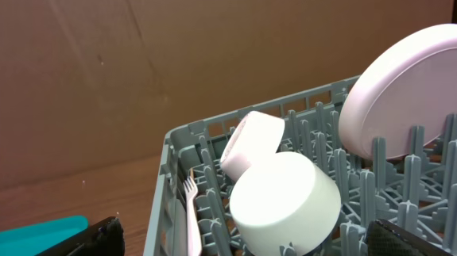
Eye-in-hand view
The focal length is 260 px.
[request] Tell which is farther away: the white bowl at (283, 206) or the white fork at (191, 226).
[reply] the white fork
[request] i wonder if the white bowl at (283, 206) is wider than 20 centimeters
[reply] no
